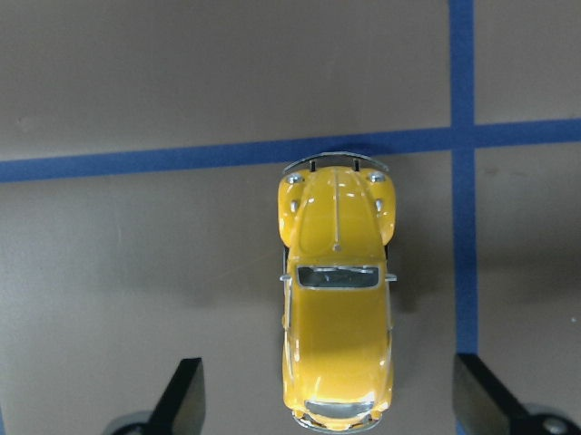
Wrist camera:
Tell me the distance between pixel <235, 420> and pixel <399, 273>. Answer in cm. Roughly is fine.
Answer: 11 centimetres
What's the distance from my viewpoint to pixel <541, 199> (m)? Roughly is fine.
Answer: 0.19 metres
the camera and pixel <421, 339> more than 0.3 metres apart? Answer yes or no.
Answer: No
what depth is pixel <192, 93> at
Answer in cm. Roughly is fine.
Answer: 19 centimetres
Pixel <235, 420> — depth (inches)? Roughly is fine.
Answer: 8 inches
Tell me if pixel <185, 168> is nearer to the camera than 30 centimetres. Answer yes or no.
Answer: Yes
